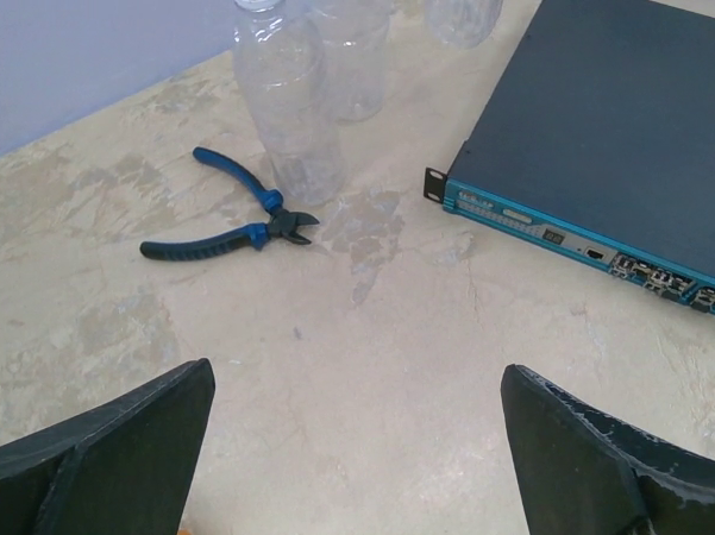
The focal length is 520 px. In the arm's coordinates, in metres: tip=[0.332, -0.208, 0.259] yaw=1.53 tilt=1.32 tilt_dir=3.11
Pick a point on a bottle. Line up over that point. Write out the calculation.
Bottle: pixel (278, 54)
Spot straight below the gripper: (389, 482)
Offset right in the image ≈ -0.062 m
Offset up in the image ≈ 0.235 m
Image right, in the arm's axes = (cos(yaw), sin(yaw)) = (cos(1.53), sin(1.53)) = (0.041, 0.999)
Image up, in the arm's axes = (-sin(yaw), cos(yaw)) = (-0.999, 0.041)
Move = offset right × image right + offset up × image up = -0.062 × (0.041, 0.999) + 0.235 × (-0.999, 0.041) = (-0.237, -0.052) m
Goal = tip + move = (0.332, -0.208) + (-0.237, -0.052) = (0.095, -0.260) m
Length of the move = √((-0.237)² + (-0.052)²) = 0.243 m
Lined up before the move (within 0.02 m)? 0.243 ≥ 0.02, so no
